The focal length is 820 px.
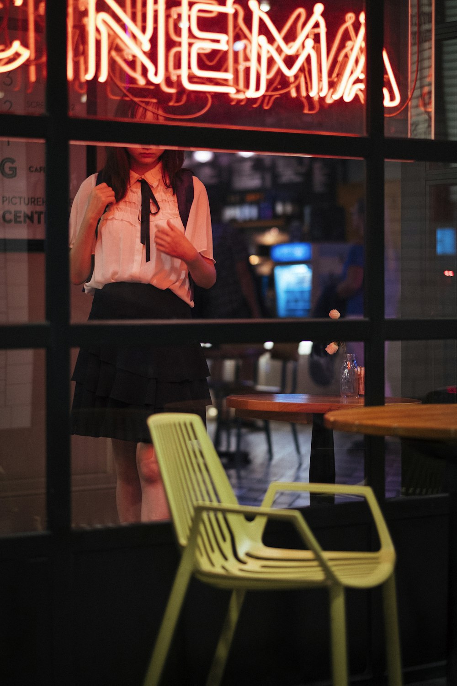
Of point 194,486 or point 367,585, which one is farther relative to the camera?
point 194,486

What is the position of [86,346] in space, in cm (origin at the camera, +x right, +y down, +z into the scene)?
(-36, 1, 206)

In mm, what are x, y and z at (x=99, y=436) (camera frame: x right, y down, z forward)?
(-448, 322, 2836)

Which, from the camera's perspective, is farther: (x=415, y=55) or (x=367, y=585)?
(x=415, y=55)

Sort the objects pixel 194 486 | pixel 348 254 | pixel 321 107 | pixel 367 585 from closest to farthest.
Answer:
pixel 367 585 < pixel 194 486 < pixel 321 107 < pixel 348 254

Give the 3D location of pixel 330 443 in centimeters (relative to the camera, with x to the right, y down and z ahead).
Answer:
(36, 36, 288)

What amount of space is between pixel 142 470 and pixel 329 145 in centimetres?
115

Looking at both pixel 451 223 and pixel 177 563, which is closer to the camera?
pixel 177 563

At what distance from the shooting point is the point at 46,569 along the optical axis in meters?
2.04

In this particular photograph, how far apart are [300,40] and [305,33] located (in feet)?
0.09

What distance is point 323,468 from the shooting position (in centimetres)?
292

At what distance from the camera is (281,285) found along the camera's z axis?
7.69 meters

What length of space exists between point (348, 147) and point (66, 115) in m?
0.81

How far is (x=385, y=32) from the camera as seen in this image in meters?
2.46

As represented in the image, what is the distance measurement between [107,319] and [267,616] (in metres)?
0.93

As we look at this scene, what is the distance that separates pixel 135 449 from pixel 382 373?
33.4 inches

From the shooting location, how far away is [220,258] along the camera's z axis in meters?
4.28

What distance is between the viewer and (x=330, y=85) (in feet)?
8.01

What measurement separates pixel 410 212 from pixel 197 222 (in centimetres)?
72

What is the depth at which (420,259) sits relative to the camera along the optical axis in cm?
277

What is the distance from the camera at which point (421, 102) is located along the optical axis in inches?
100

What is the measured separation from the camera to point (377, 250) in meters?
2.39

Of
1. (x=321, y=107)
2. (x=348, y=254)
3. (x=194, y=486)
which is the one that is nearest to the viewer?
(x=194, y=486)
